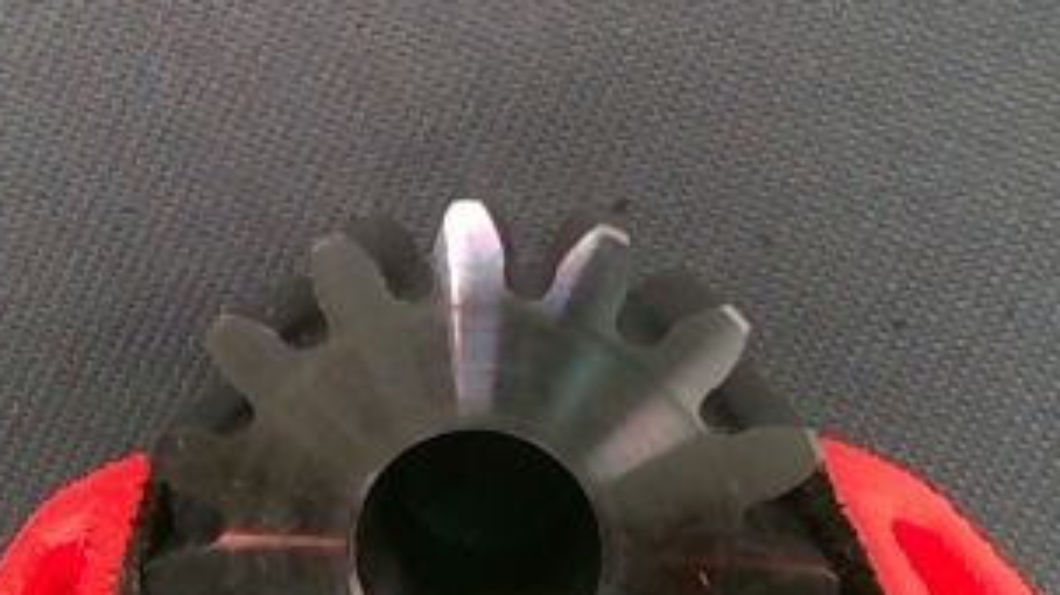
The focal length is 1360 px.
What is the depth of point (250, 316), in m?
0.09
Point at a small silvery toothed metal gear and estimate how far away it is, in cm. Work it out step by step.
Pixel: (491, 540)
Endpoints: (181, 537), (817, 554)
Size in pixels = sqrt((817 - 181)**2 + (554 - 537)**2) = 636 px
True size ~ 3.9 cm
Distance = focal length * true size / size in pixels = 1360 * 3.9 / 636 = 8.3 cm
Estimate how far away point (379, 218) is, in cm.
10.3
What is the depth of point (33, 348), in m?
0.11
